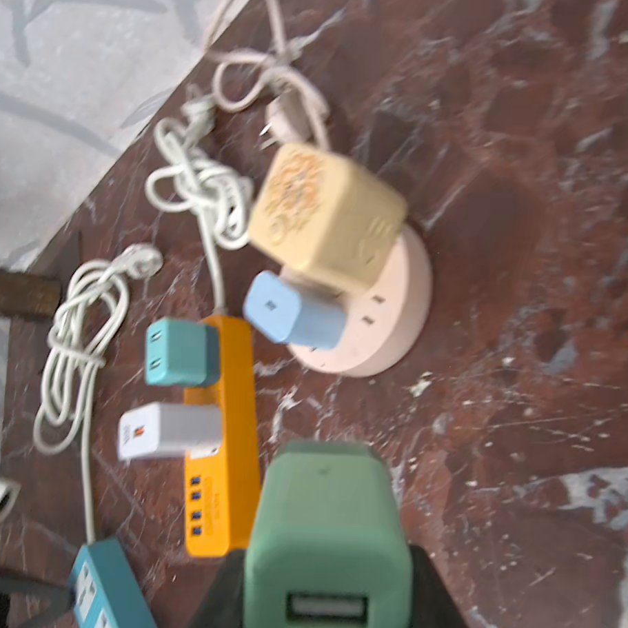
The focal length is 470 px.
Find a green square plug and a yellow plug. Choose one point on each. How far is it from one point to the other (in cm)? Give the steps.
Green square plug: pixel (181, 361), depth ≈ 31.9 cm
Yellow plug: pixel (329, 215), depth ≈ 22.3 cm
Offset in the image plane ≈ 12.6 cm
Depth offset = 31.9 - 22.3 = 9.6 cm
Total distance = √(offset in the image plane² + depth offset²) = √(12.6² + 9.6²) = 15.8 cm
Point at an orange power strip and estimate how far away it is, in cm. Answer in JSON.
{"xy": [223, 479], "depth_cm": 32.2}
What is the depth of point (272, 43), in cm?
42.7
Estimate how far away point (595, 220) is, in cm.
22.5
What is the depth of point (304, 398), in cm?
32.7
